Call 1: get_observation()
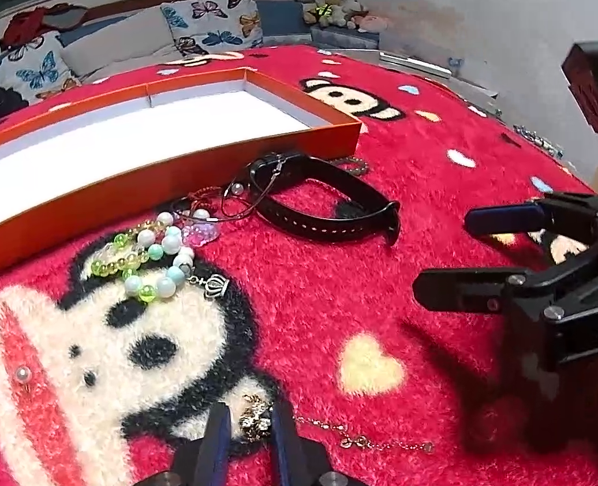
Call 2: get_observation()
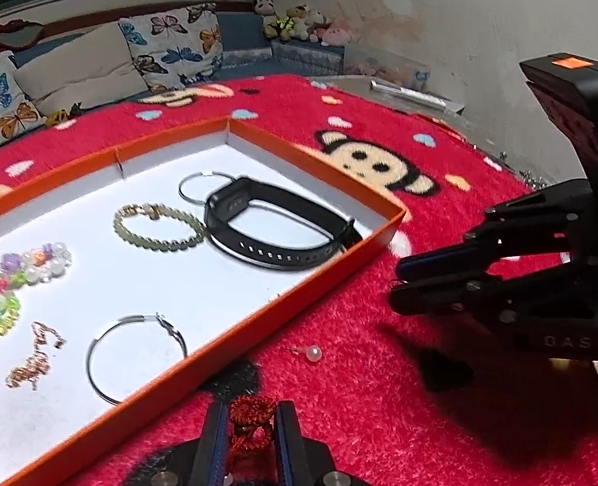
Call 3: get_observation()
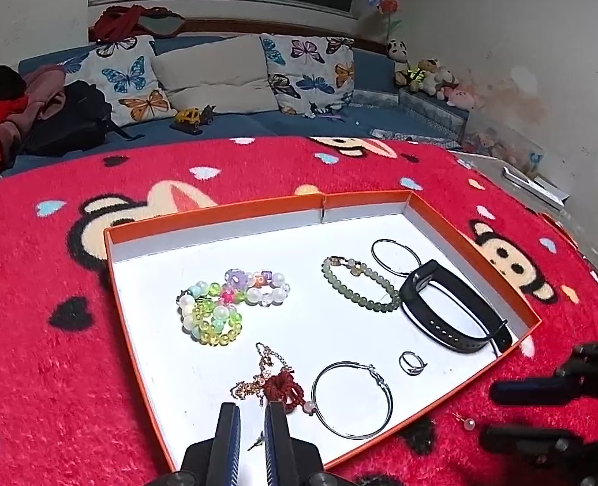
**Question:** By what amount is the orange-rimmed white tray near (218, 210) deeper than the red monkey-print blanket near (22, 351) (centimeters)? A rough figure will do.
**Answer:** 10 cm

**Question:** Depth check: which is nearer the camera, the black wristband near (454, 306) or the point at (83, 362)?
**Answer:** the point at (83, 362)

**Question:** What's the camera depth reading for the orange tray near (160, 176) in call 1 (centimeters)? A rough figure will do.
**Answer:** 20 cm

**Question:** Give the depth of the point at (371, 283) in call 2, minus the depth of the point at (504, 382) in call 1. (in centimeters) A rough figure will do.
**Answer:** 8 cm

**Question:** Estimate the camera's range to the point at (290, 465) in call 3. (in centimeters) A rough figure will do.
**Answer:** 8 cm

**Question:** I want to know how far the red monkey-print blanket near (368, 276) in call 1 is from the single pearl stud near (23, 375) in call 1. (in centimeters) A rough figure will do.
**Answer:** 17 cm

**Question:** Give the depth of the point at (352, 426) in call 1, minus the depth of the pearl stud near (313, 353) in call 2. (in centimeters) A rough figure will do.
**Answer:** -5 cm

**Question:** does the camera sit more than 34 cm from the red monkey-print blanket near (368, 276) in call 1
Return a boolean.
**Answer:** false

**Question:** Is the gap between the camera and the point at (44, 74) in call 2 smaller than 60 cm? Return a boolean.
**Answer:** false

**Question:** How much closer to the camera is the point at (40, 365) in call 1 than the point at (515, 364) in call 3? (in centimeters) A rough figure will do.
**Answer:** 13 cm

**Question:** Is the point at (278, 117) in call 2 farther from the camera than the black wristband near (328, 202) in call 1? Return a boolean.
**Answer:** true

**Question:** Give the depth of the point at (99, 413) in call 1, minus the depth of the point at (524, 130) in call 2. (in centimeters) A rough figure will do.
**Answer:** -147 cm

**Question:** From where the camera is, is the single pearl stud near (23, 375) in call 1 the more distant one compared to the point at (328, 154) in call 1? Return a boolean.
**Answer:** false

